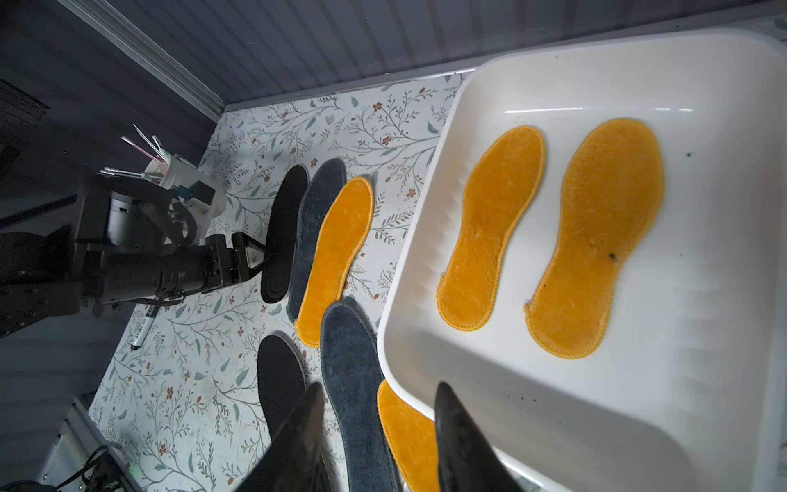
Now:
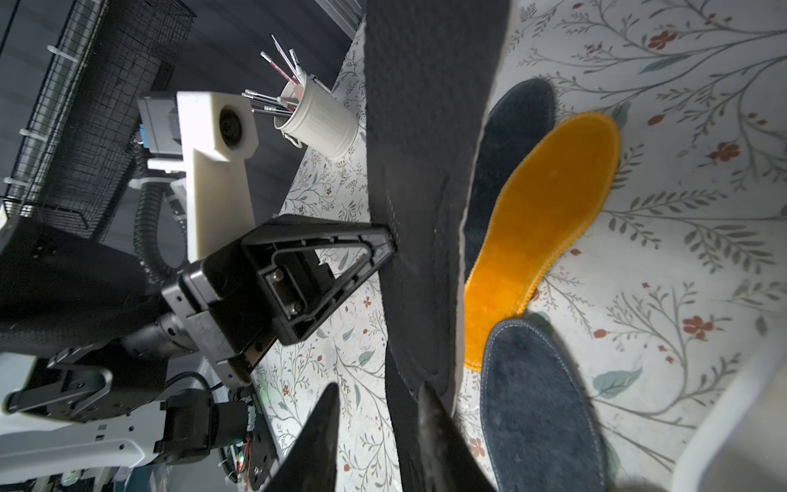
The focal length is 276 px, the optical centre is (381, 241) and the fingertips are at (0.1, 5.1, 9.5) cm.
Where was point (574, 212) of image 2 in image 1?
[357, 232]
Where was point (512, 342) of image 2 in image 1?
[334, 317]
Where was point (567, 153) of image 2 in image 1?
[350, 200]
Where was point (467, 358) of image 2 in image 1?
[312, 341]
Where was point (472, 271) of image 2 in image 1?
[308, 282]
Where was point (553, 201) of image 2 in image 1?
[347, 227]
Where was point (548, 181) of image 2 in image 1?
[343, 216]
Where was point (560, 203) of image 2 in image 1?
[350, 228]
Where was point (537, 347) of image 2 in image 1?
[347, 314]
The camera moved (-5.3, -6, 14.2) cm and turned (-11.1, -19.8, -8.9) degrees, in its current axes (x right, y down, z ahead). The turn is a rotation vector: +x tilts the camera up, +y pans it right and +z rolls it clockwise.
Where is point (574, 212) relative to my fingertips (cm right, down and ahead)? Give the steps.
In image 1: (357, 232)
Lens distortion: small
With the camera's turn undone = (357, 232) rotated by (11.1, 19.8, 8.9) degrees = (461, 180)
Disparity in x = 461 − 574 = -113 px
Pixels from centre = 461 − 381 = 80 px
Depth = (focal length × move right − pixels from centre × move ahead) ÷ disparity = (276 × (-5.3) − 80 × 14.2) ÷ (-113) = (-1462.8 − 1136) ÷ (-113) = -2598.8 ÷ (-113) = 23.0 cm
Right of the camera = (x − centre x) × depth ÷ focal length = (574 − 381) × 23.0 ÷ 276 = 16.1 cm
Down from the camera = (y − centre y) × depth ÷ focal length = (212 − 241) × 23.0 ÷ 276 = -2.4 cm
Offset = (right, down, depth) − fingertips = (16.1, -2.4, 23.0) − (0.1, 5.1, 9.5) = (16.0, -7.5, 13.5) cm
Would the fingertips close on that exact spot? no
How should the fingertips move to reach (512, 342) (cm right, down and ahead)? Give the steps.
In image 1: (334, 317)
Lens distortion: small
With the camera's turn undone = (334, 317) rotated by (11.1, 19.8, 8.9) degrees = (423, 261)
Disparity in x = 423 − 512 = -89 px
Pixels from centre = 423 − 381 = 42 px
Depth = (focal length × move right − pixels from centre × move ahead) ÷ disparity = (276 × (-5.3) − 42 × 14.2) ÷ (-89) = (-1462.8 − 596.4) ÷ (-89) = -2059.2 ÷ (-89) = 23.1 cm
Right of the camera ≈ 11.0 cm
Down from the camera ≈ 7.9 cm
Offset = (right, down, depth) − fingertips = (11.0, 7.9, 23.1) − (0.1, 5.1, 9.5) = (10.9, 2.8, 13.6) cm
Would the fingertips close on that exact spot? no
